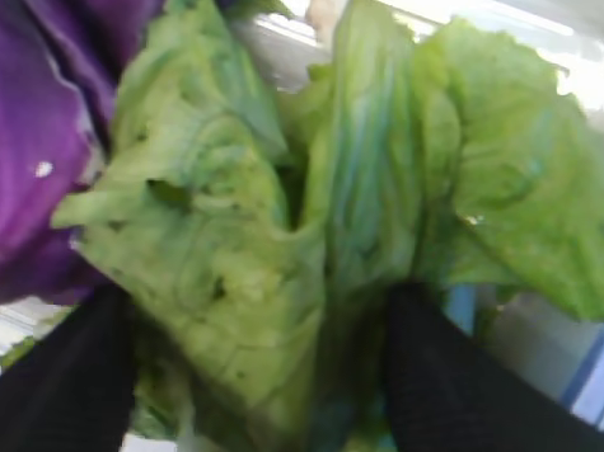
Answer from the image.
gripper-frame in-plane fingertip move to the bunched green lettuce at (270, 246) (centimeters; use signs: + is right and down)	0.2, -2.8
